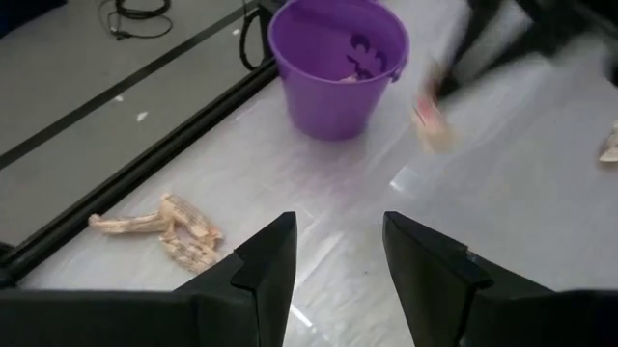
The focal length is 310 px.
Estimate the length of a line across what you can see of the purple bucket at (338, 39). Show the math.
Real size ≈ 12.3 cm
Opposite edges: (279, 70), (402, 70)
Size in pixels = 402 - 279 = 123 px
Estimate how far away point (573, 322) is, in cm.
3.8
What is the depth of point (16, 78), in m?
1.551
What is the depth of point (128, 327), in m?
0.036
